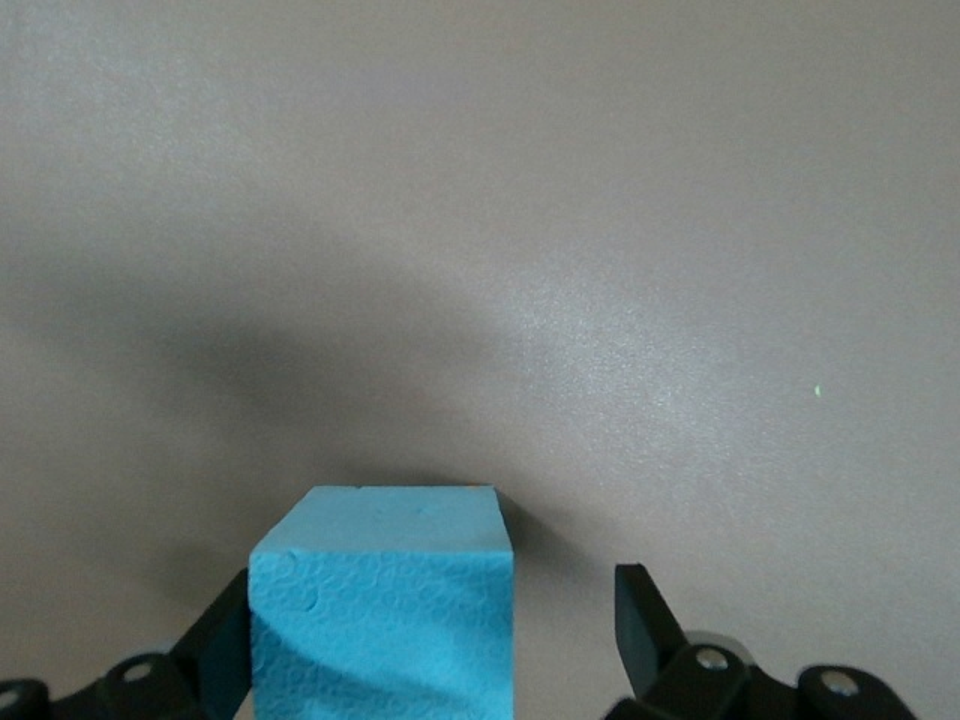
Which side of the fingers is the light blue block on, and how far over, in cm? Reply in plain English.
Roughly 1.1 cm left for the light blue block.

